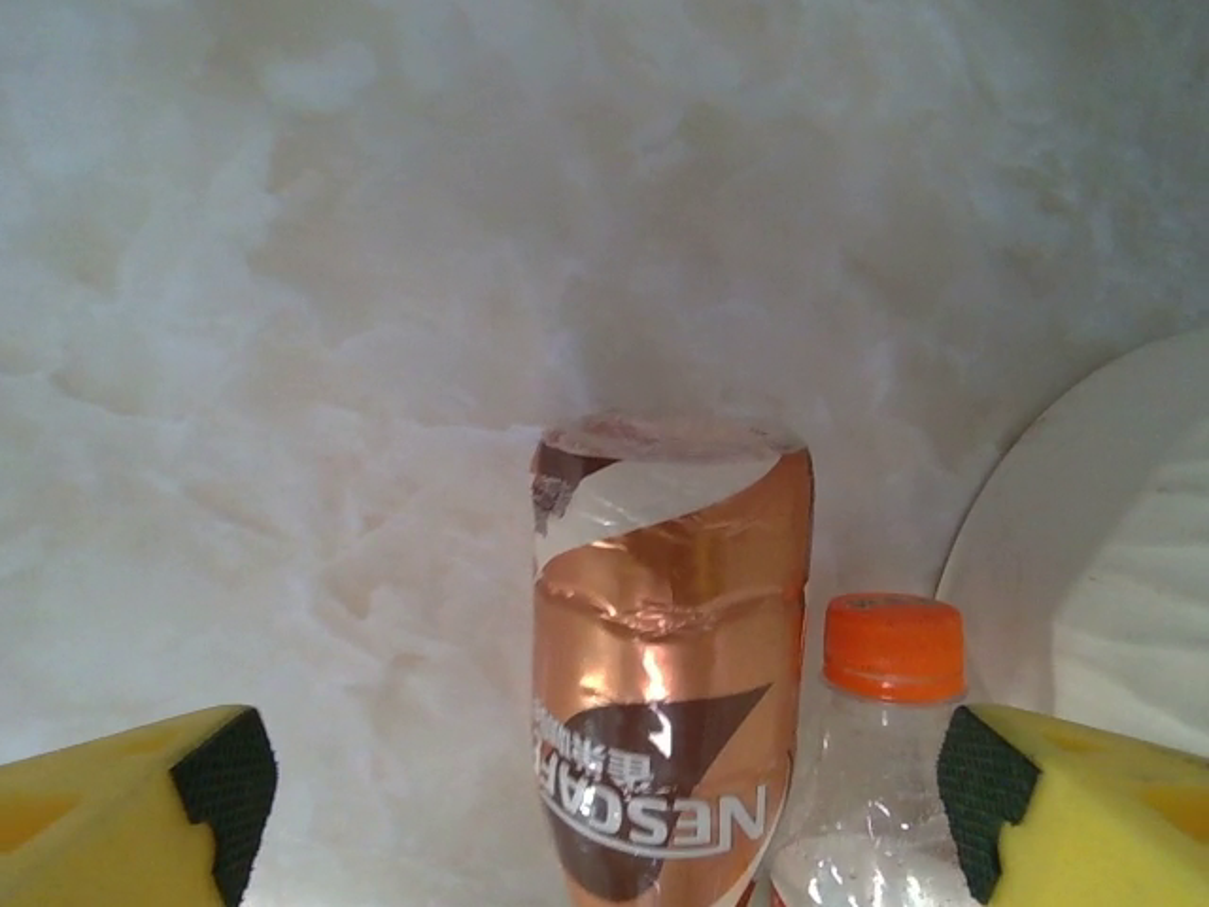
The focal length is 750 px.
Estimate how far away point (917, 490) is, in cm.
20.7
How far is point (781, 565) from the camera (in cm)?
13.4
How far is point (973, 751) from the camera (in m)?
0.086
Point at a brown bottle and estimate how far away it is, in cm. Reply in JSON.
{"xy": [662, 645], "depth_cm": 13.0}
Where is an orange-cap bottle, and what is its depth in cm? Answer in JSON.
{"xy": [888, 652], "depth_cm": 16.0}
